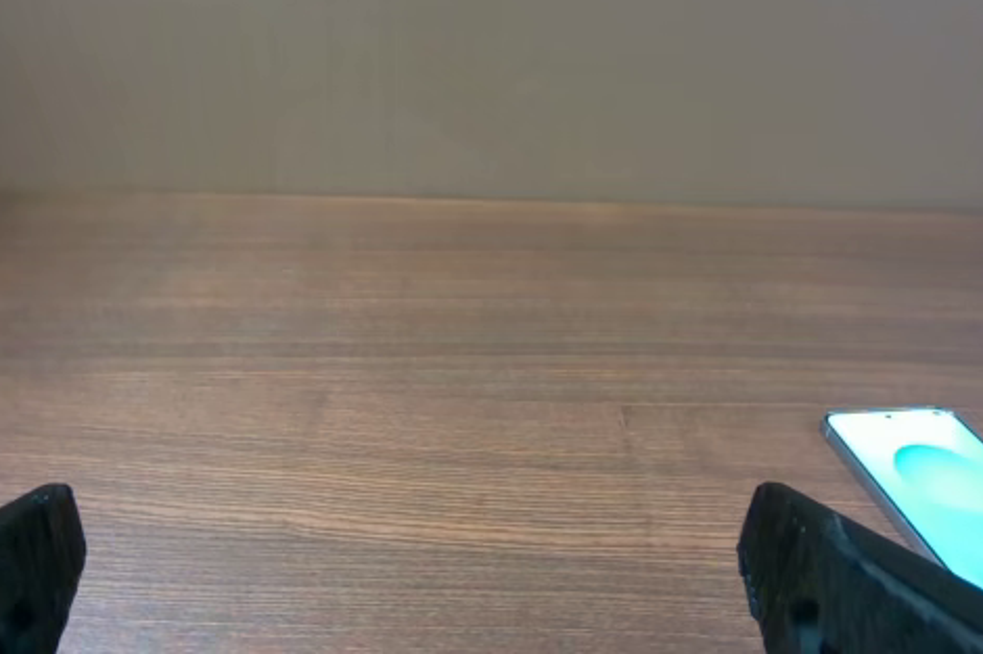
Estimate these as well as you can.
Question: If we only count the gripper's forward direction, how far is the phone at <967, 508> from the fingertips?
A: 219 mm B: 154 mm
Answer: B

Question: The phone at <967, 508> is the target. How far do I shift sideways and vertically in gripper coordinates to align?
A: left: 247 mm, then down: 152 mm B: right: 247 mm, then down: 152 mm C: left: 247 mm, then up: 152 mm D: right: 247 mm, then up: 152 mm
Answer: B

